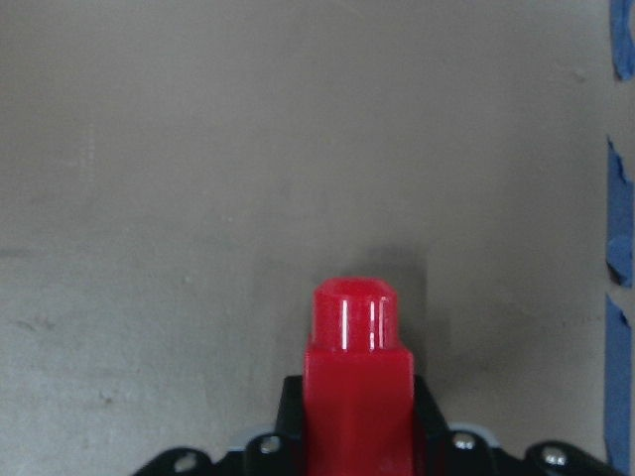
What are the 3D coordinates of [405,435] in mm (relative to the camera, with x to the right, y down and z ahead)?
(24, 56, 130)

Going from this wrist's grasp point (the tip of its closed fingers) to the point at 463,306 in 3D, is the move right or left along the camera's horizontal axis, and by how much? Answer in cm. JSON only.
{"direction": "right", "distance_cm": 4.1}

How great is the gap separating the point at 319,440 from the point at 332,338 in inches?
1.11

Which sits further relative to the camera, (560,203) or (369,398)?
(560,203)

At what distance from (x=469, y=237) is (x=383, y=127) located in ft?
0.169

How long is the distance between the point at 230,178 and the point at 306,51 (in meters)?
0.055

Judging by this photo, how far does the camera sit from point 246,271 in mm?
167

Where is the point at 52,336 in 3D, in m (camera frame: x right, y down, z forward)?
(-0.095, 0.035, 0.164)

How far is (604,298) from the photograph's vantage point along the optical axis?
17.1 cm

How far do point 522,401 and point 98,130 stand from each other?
0.601 ft

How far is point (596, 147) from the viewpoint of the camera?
0.173m

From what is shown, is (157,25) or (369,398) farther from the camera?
(157,25)

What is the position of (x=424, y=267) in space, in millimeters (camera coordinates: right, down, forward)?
(38, 11, 169)

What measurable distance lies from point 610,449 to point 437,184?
0.117 metres

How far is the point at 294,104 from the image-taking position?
0.558 ft

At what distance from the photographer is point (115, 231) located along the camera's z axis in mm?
166

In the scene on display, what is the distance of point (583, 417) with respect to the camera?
6.63 inches

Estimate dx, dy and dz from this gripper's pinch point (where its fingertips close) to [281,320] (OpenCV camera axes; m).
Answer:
(-0.026, -0.028, 0.007)

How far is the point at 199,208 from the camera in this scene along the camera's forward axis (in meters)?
0.168

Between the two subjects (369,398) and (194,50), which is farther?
(194,50)

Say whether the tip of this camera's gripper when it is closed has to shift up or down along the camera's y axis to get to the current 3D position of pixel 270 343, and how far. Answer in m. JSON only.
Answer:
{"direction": "up", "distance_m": 0.020}

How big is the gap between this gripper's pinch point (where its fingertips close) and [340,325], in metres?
0.040

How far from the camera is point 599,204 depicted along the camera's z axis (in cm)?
17.2

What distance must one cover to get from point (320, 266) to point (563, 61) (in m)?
0.120

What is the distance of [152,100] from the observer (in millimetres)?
169
